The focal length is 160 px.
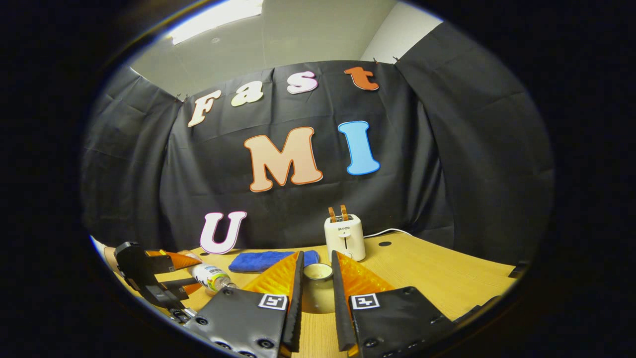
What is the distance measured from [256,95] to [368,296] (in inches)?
46.15

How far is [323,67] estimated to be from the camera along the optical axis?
3.039 ft

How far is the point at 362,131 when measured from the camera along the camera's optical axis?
0.754 m

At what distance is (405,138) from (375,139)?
157mm

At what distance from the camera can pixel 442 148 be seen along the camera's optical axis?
0.598 m

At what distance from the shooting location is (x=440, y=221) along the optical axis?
24.37 inches

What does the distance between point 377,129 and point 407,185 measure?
1.175 feet

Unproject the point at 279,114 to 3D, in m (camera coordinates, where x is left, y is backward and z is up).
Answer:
(0.217, -0.821, 0.442)

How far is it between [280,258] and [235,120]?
2.902 feet

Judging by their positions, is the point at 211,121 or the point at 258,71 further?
the point at 258,71

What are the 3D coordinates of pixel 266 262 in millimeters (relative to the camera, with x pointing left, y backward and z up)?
(184, -483, -320)

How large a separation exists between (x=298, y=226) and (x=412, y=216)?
1.822ft

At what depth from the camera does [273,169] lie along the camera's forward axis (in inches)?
29.65

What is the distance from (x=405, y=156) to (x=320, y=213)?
51.9 centimetres

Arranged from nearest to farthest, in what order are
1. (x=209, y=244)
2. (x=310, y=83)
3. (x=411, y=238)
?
(x=411, y=238)
(x=209, y=244)
(x=310, y=83)

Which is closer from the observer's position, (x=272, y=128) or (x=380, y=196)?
(x=380, y=196)

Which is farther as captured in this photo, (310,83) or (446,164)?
(310,83)

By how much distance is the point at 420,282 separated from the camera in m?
0.252

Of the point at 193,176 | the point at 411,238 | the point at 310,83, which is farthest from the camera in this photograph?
the point at 310,83

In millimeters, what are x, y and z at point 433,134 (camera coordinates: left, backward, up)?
(-596, -638, 279)

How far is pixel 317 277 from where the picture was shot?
110 millimetres

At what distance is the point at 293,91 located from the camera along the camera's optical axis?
87.4 centimetres

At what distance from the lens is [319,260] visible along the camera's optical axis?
1.753 feet
